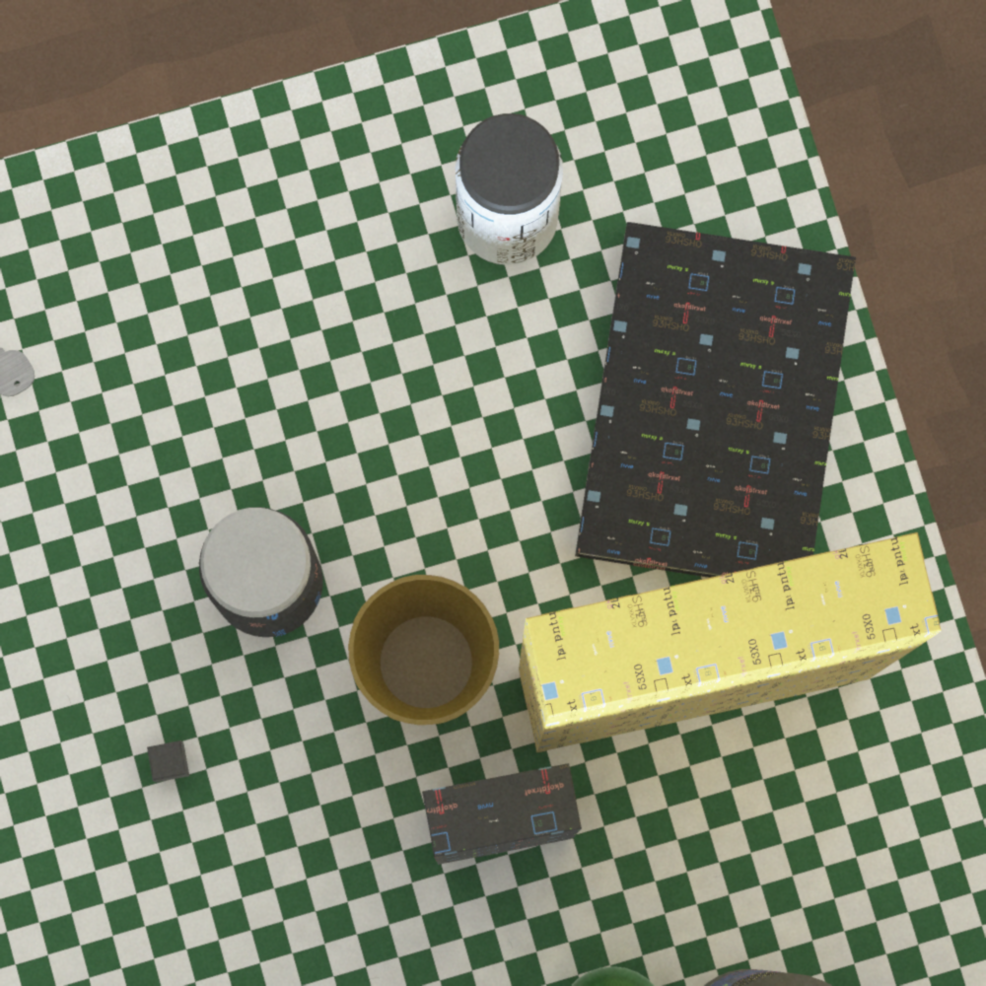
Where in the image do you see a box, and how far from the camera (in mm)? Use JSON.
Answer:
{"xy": [502, 813], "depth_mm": 1619}

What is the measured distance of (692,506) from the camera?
1.794m

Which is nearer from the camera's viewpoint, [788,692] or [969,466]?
[788,692]

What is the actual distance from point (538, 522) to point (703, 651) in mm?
319

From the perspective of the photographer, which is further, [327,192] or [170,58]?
[170,58]

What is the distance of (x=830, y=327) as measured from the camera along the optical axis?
5.942ft

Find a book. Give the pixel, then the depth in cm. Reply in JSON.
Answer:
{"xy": [715, 403], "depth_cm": 180.4}

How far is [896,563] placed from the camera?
151.9cm

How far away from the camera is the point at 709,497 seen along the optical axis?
5.888 ft

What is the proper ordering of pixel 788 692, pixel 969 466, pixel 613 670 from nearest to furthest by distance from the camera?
pixel 613 670
pixel 788 692
pixel 969 466

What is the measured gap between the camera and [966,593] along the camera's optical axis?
103.31 inches

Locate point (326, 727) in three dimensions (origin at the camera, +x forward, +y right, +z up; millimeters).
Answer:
(1793, -102, -144)

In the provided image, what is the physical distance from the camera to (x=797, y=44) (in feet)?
8.862

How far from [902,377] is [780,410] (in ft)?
2.869

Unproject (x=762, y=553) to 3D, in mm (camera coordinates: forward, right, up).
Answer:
(1790, 166, -37)

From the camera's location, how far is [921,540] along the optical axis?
1.813 metres

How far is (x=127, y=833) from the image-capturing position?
1.783 metres

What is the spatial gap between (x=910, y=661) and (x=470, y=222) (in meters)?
0.384

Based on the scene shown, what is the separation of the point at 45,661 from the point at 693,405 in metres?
0.431
